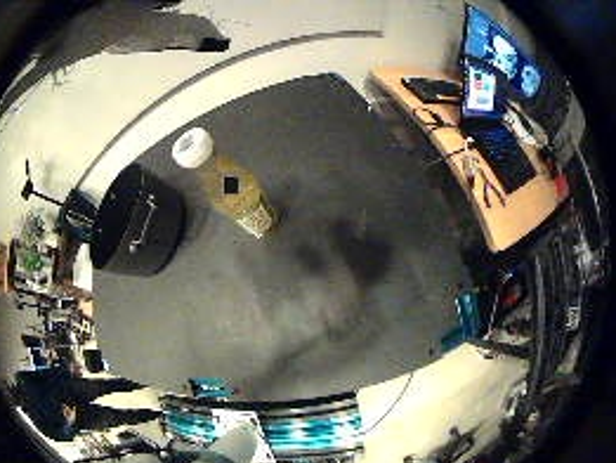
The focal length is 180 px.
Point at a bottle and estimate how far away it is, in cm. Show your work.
Location: (234, 194)
Endpoints: (211, 198), (241, 167)
Apparent size = √((241 − 211)² + (198 − 167)²) = 43 px
Real size ≈ 5.3 cm
Distance from the camera = focal length × real size ÷ apparent size = 180 × 5.3 ÷ 43 = 22.2 cm
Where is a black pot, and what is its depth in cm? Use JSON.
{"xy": [138, 227], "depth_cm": 28.8}
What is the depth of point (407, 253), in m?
0.283
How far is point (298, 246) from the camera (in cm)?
33.0
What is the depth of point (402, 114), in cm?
66.3
